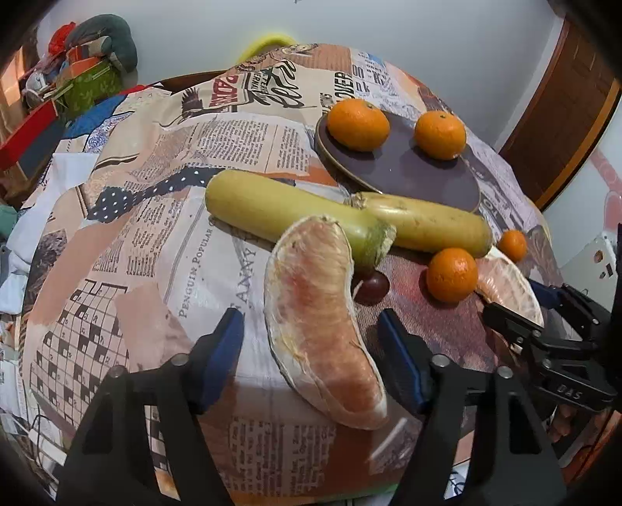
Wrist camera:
Operator: Tell me how far into the scene the surface at x=435, y=297 sits, measured from the camera.
Robot: 139 millimeters
Operator: So how far is the surface at x=398, y=208 from the surface at x=435, y=297?
Robot: 62 millimeters
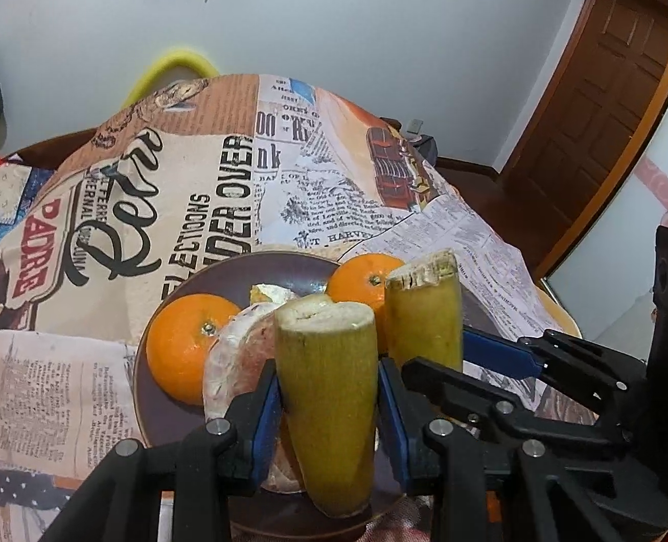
Operator: Tell me how far into the scene the surface at x=194, y=132 sits, measured from the camera.
Robot: 382 millimeters
Operator: So how far is the surface at x=462, y=51 from the surface at x=276, y=43?
Robot: 991 millimeters
